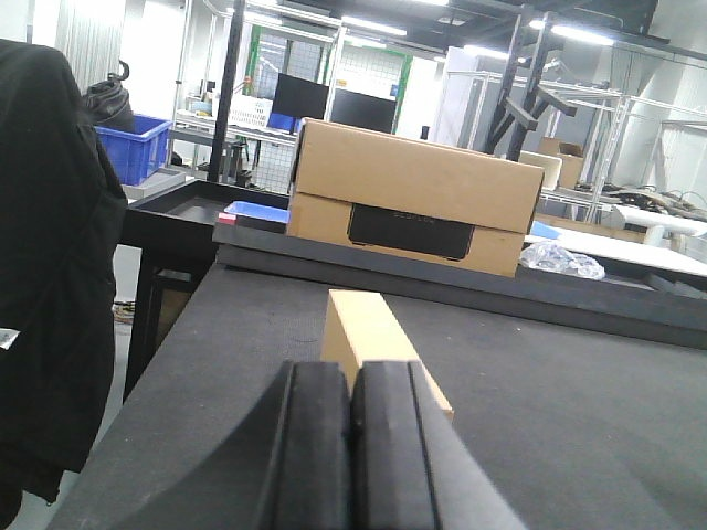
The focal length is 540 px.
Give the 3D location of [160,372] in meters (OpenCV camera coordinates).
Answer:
(-0.203, 0.149, 0.629)

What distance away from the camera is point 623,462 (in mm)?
626

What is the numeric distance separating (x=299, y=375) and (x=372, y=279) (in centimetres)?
94.8

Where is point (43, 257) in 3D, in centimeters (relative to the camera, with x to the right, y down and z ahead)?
(-44.3, 2.3, 83.0)

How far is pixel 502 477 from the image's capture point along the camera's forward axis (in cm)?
55.1

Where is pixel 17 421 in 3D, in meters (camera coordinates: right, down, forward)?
(-0.469, 0.261, 0.806)

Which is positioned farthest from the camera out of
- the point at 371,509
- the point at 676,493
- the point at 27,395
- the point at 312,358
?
the point at 27,395

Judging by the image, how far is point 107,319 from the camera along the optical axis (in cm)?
89.9

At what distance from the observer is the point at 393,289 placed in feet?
3.45

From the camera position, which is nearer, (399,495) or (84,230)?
(399,495)

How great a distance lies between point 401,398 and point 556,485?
1.810ft

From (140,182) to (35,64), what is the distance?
2.861 feet

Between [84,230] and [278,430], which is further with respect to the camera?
[84,230]

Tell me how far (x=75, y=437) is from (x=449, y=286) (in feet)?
2.27

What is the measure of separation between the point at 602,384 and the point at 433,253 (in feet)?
1.22

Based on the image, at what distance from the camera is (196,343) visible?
713mm

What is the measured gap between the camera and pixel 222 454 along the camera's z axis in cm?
8.2

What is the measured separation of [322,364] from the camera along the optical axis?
0.11 meters

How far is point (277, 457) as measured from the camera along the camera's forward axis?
8.0cm

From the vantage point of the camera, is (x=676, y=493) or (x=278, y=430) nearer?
(x=278, y=430)

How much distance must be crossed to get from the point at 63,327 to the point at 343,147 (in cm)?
54.3

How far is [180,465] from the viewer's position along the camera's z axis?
18.78 inches

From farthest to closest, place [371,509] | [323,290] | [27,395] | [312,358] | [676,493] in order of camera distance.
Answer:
[323,290] > [27,395] > [312,358] > [676,493] > [371,509]
